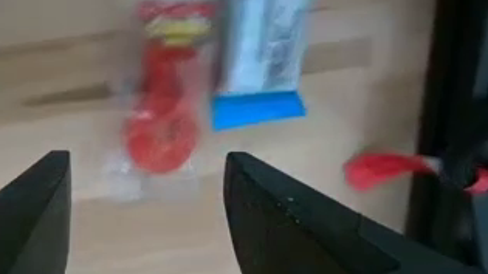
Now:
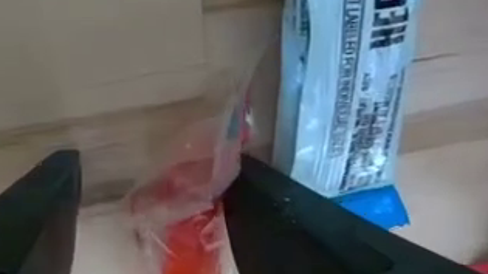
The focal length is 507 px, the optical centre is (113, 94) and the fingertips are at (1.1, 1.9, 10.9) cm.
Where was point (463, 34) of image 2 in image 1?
out of view
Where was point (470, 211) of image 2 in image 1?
[347, 119]
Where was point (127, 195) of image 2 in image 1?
[115, 93]
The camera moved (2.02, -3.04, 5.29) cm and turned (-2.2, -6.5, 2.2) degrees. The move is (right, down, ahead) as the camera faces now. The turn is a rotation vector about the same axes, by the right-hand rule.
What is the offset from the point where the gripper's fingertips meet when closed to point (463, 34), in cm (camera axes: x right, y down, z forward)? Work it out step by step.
Same point in image 1: out of view, so can't triangulate
Depth by eye ≈ 10.5 cm
Right of the camera ≈ 7.4 cm
Down from the camera ≈ -1.3 cm
From the fingertips = (right, down, depth) − fingertips = (7.4, -1.3, 10.5) − (1.1, 1.9, 10.9) = (6.3, -3.2, -0.4) cm
Would closing now pinch that exact spot? no
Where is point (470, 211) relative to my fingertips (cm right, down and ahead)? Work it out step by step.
Same point in image 1: (347, 119)
Lens distortion: small
Without the rotation = (347, 119) rotated by (2.2, 6.5, -2.2) degrees = (421, 90)
Disparity in y = 90 − 211 = -121 px
Pixels from centre = 90 − 94 = -4 px
Depth = (focal length × move down − pixels from centre × move ahead) / disparity = (507 × (-3.04) − (-4) × 5.29) / (-121) = (-1541.28 − (-21.16)) / (-121) = -1520.12 / (-121) = 12.6 cm
Right of the camera = (x − centre x) × depth / focal length = (470 − 113) × 12.6 / 507 = 8.9 cm
Down from the camera = (y − centre y) × depth / focal length = (211 − 94) × 12.6 / 507 = 2.9 cm
From the fingertips = (right, down, depth) − fingertips = (8.9, 2.9, 12.6) − (1.1, 1.9, 10.9) = (7.8, 1.0, 1.7) cm
Would closing now pinch that exact spot? no
